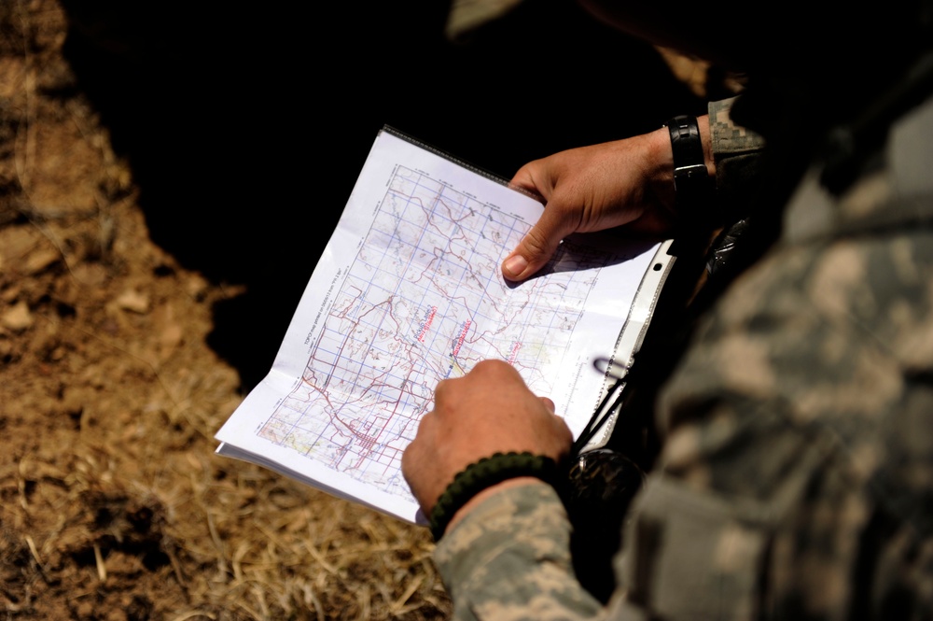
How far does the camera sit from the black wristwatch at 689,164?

The black wristwatch at 689,164 sits 49.6 centimeters from the camera.

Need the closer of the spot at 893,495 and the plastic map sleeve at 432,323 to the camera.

Of the spot at 893,495 and the plastic map sleeve at 432,323, the shallower in depth is the spot at 893,495.

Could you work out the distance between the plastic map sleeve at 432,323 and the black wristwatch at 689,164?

A string stretched from the plastic map sleeve at 432,323 to the black wristwatch at 689,164 would measure 18.7 centimeters.

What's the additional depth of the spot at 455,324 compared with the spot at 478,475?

Compared with the spot at 478,475, the spot at 455,324 is farther from the lens by 8.5 centimeters.

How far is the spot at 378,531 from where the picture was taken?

The z-distance from the camera to the spot at 378,531 is 62.8 centimeters.

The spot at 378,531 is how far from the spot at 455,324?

The spot at 455,324 and the spot at 378,531 sit about 22.7 centimeters from each other.

